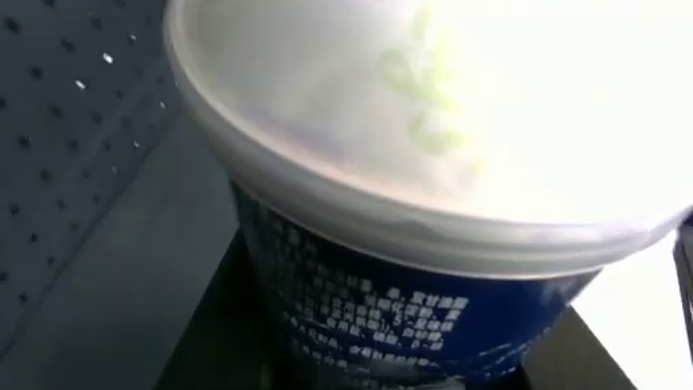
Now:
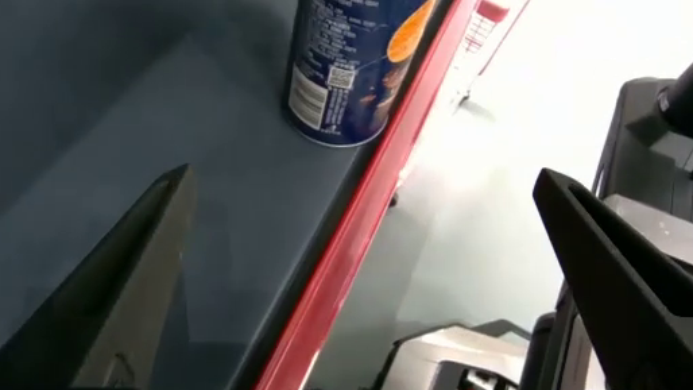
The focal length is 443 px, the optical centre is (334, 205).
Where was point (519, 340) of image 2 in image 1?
out of view
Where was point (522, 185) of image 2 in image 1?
hidden
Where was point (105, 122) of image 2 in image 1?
out of view
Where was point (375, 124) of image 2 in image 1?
out of view
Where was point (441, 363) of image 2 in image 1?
out of view
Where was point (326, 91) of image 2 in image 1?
out of view
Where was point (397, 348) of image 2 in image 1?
out of view
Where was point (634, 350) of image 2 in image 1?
on the gripper
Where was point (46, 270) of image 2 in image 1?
out of view
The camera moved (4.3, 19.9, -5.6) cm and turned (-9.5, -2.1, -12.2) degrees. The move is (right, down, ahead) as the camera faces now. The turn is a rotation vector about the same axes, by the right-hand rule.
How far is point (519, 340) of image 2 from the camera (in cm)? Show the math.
Match in image 1: out of view, so can't triangulate
Depth by eye ≈ 100.5 cm
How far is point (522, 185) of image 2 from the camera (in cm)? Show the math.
Match in image 1: hidden, so can't triangulate
Depth by eye ≈ 146.8 cm
